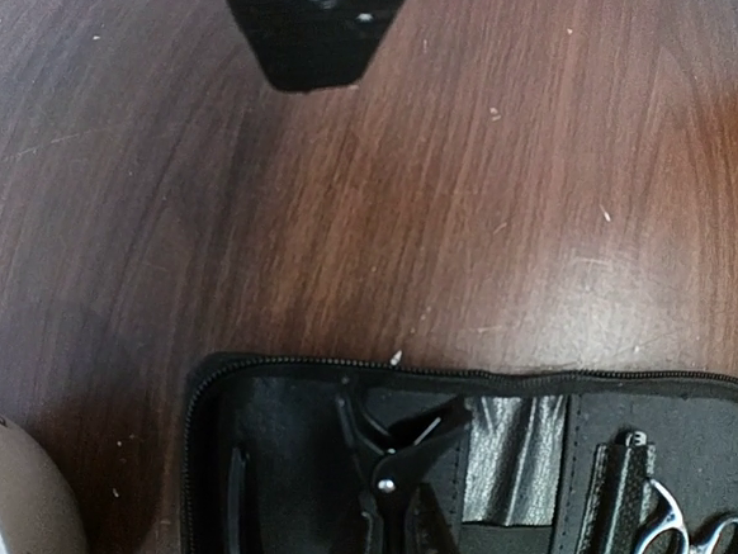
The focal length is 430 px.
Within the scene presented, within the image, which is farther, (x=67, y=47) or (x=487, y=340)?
(x=67, y=47)

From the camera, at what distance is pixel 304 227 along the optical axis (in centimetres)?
14.8

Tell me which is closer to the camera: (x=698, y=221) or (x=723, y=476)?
(x=723, y=476)

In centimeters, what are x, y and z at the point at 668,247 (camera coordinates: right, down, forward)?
(11.4, -1.2, 13.4)

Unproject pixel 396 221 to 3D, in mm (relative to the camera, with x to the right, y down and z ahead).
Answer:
(9, -19, 145)

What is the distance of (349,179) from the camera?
0.150m

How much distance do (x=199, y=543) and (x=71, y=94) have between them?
220 mm

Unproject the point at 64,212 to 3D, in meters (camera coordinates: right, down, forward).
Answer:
(-0.141, -0.030, 0.161)

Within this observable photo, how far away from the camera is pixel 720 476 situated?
0.109 metres

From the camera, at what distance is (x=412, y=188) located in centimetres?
14.7

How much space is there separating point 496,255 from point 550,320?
0.029 m

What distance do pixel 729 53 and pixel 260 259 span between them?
0.832ft

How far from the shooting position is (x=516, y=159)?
14.6 centimetres

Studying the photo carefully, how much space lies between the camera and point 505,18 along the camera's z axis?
158 mm

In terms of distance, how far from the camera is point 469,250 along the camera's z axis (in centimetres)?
14.1

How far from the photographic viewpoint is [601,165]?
0.468 ft

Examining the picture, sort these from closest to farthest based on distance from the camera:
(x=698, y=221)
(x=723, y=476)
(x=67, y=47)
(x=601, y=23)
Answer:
(x=723, y=476)
(x=698, y=221)
(x=601, y=23)
(x=67, y=47)

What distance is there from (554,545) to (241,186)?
0.169 meters

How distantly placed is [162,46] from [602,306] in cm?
22.5

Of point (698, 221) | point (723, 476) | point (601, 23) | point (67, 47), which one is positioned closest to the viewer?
point (723, 476)

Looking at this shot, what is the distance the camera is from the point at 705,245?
0.436 ft

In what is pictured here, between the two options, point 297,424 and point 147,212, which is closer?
point 297,424
